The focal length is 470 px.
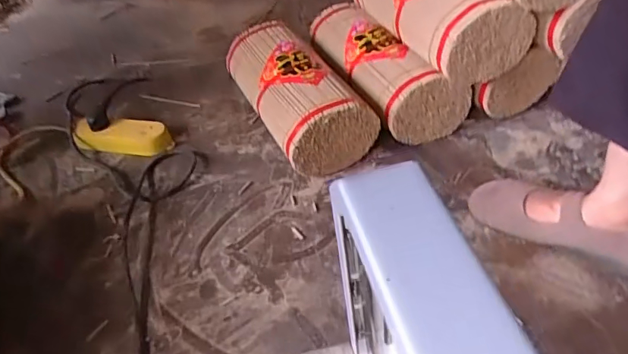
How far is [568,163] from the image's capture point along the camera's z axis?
710 millimetres

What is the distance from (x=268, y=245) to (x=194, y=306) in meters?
0.123

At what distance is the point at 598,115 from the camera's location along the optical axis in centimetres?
43.0

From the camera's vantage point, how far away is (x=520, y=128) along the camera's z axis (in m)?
0.789

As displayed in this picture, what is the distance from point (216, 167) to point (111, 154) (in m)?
0.206

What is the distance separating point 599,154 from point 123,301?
724 mm

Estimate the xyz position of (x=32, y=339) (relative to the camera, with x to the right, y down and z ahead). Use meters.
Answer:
(-0.331, 0.190, 0.549)

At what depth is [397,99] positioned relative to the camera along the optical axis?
27.90 inches

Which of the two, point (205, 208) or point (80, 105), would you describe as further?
point (80, 105)

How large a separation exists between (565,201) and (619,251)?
78mm

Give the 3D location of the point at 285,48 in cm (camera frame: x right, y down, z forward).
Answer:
(-5.0, -22.6, 82.1)

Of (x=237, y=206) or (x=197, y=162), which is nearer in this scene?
(x=237, y=206)

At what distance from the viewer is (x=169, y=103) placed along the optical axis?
0.915 metres

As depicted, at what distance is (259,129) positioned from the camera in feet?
2.758

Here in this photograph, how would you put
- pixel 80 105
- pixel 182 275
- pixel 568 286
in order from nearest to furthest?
pixel 568 286
pixel 182 275
pixel 80 105

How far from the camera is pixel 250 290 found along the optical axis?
0.586m

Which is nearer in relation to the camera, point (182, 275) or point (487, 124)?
point (182, 275)

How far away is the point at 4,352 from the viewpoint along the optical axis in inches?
20.85

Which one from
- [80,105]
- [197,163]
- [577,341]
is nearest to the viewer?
[577,341]

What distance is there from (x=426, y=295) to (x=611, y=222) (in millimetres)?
479

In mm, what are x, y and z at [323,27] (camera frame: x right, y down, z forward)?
(18, -276, 865)

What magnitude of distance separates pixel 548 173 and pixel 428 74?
0.762 ft

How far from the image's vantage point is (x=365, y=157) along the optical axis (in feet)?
2.471
